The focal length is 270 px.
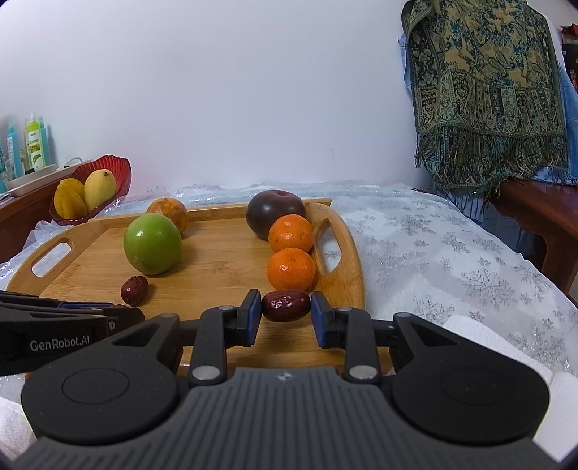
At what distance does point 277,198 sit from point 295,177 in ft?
1.37

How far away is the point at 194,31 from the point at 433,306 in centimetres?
75.4

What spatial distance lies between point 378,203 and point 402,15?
0.54 metres

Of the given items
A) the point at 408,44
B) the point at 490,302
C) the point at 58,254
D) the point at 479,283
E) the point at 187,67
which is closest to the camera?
the point at 490,302

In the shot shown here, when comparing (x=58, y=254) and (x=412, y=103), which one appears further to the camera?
(x=412, y=103)

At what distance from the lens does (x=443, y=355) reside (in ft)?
0.19

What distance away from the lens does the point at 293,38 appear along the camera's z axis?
539 mm

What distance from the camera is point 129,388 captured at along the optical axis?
4.5 cm

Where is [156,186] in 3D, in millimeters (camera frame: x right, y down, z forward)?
(-367, -126, 694)

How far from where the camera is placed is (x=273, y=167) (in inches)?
26.59

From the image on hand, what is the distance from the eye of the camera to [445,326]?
0.16 m

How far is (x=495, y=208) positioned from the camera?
1.616ft

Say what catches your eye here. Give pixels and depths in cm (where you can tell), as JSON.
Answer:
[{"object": "longer red date", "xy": [285, 305], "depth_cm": 13.4}, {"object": "wooden bench", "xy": [541, 217]}, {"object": "patterned shawl", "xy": [484, 90], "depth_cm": 46.4}, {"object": "snowflake-print cloth", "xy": [451, 253], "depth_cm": 25.2}]

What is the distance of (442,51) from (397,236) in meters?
0.53

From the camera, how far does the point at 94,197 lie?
42.0 centimetres

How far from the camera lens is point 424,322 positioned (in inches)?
3.28

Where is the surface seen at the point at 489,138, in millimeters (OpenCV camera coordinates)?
(497, -226, 491)

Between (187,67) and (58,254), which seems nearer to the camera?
(58,254)
